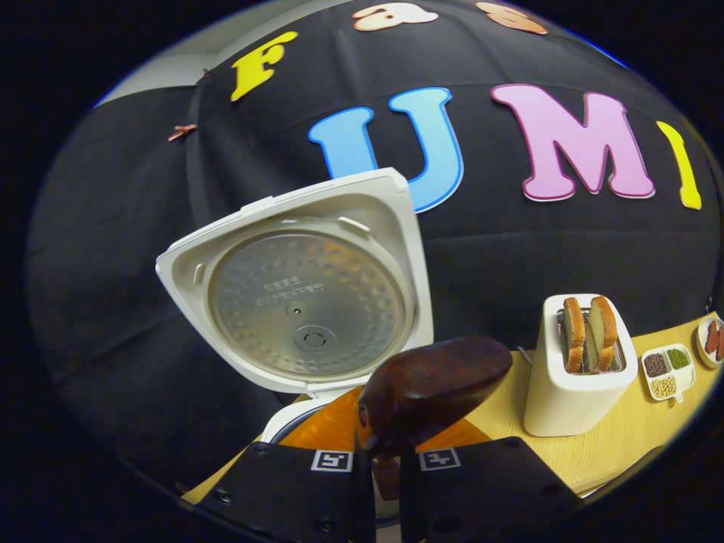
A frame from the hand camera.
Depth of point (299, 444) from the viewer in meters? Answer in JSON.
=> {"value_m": 0.070}
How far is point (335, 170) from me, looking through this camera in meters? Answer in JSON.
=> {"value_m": 0.473}
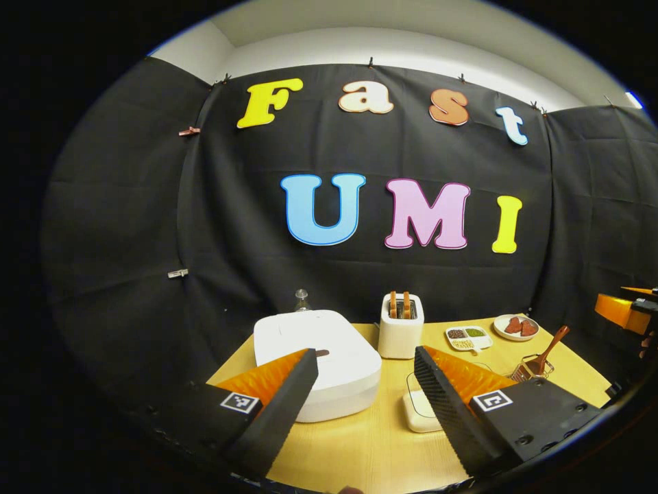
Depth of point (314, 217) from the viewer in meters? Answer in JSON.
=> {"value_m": 0.828}
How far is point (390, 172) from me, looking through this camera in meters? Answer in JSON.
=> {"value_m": 0.778}
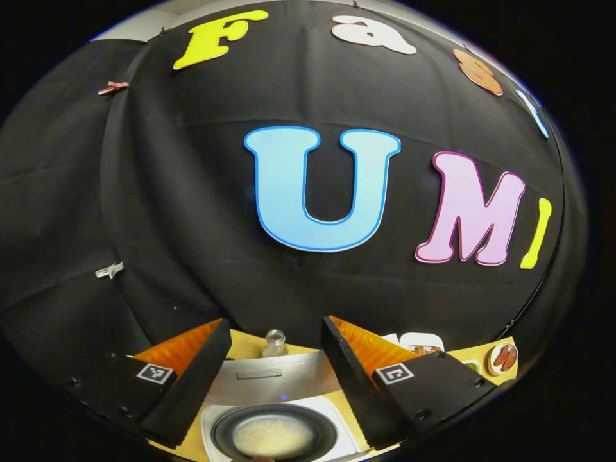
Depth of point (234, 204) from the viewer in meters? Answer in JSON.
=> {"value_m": 0.435}
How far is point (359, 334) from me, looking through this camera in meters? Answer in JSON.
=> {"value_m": 0.122}
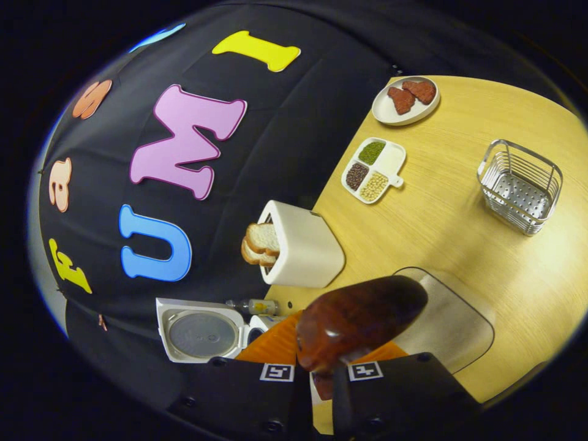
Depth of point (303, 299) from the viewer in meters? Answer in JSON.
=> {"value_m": 0.524}
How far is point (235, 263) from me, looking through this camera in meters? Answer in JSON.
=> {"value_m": 0.714}
